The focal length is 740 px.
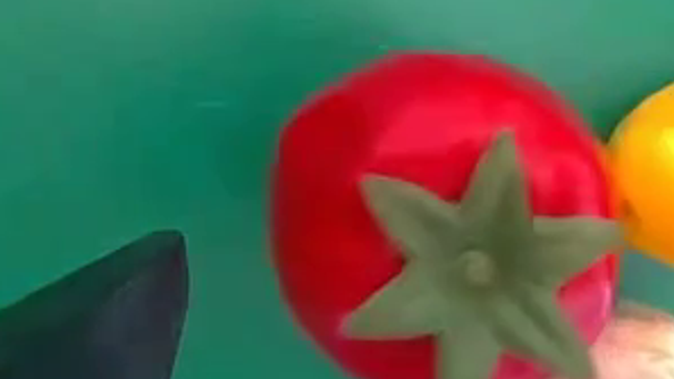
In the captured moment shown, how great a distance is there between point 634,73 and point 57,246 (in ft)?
0.471

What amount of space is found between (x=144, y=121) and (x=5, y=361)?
107mm

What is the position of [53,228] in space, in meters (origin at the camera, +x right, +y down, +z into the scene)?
(-0.065, 0.009, 0.175)

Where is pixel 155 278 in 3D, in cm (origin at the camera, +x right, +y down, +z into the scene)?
(-2.3, 1.1, 9.6)

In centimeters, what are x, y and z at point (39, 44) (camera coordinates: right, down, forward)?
(-6.5, -3.2, 16.5)

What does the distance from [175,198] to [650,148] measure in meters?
0.106

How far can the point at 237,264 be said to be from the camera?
0.590 ft

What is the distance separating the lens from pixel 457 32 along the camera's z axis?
0.171m

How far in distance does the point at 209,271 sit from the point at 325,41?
0.200 ft

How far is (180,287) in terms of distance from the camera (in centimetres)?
10.7

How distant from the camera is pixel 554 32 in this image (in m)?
0.172

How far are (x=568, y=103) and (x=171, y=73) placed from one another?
0.095 meters

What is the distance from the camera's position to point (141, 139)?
171 millimetres

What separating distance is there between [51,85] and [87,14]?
0.018m

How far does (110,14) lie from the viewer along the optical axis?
164mm

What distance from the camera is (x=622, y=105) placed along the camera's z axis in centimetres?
17.7

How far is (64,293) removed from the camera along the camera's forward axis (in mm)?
85

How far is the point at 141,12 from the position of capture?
0.540 ft
